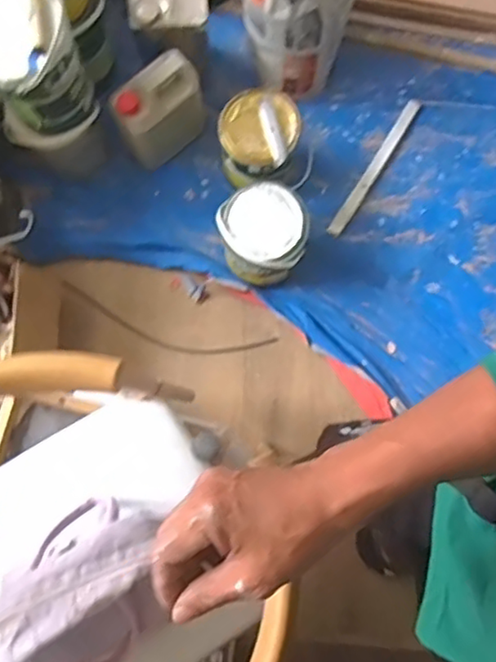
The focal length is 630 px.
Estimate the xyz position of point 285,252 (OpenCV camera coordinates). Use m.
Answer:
(0.070, -0.146, 1.173)

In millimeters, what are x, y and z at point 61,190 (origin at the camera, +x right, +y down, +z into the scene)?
(-420, -317, 1430)

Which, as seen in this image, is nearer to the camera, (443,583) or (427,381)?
(443,583)

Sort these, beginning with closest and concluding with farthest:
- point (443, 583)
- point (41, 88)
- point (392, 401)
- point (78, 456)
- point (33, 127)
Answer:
point (443, 583) → point (78, 456) → point (41, 88) → point (33, 127) → point (392, 401)

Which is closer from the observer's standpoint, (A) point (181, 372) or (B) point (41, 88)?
(B) point (41, 88)

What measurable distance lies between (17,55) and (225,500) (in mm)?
896

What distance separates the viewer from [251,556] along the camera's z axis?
1.244 feet

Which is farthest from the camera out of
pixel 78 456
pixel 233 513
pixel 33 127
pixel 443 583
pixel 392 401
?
pixel 392 401

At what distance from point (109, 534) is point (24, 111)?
0.81 m

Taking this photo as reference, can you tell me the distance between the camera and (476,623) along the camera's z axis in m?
0.48

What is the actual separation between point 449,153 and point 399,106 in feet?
0.53

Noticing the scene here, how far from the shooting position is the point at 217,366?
1404mm

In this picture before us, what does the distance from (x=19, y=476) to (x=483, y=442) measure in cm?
66.7

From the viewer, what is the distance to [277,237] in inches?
46.90

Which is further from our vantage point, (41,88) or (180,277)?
(180,277)

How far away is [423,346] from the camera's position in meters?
1.44

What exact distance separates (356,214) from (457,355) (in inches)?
15.83

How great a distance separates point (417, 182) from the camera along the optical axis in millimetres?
1495

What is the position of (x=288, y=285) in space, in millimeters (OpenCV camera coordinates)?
(93, -101, 1419)

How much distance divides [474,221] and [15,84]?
3.374ft

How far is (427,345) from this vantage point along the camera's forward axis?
4.721ft

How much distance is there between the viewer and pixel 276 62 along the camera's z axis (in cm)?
134.8

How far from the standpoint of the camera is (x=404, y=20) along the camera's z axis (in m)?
1.50
